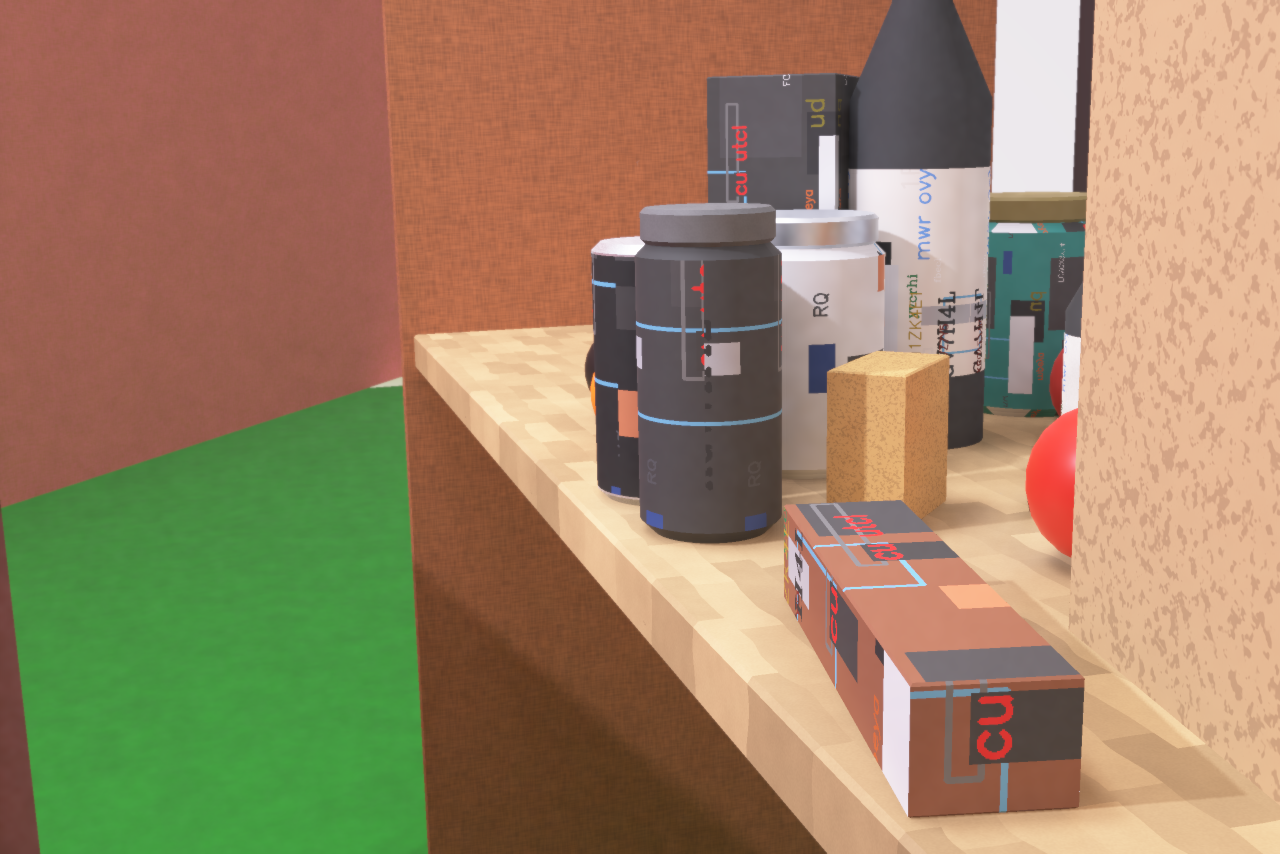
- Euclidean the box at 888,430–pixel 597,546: 5.5 inches
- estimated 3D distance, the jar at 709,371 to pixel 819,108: 9.2 inches
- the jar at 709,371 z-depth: 23.3 inches
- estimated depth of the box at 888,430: 24.2 inches
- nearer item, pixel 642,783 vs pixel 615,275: Pixel 615,275
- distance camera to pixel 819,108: 30.0 inches
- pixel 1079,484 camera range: 19.1 inches
